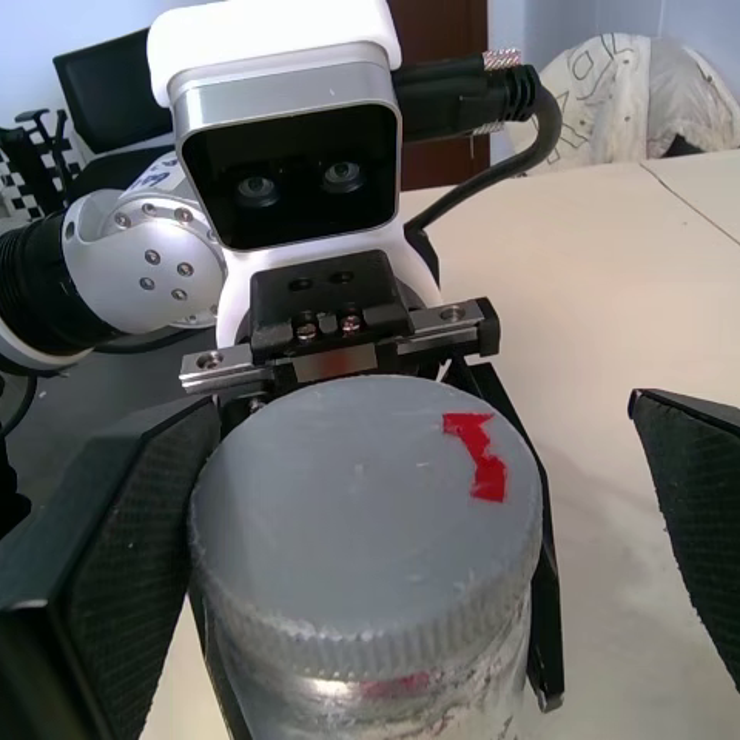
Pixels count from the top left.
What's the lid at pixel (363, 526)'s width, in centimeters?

4.4

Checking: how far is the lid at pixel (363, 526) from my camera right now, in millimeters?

76

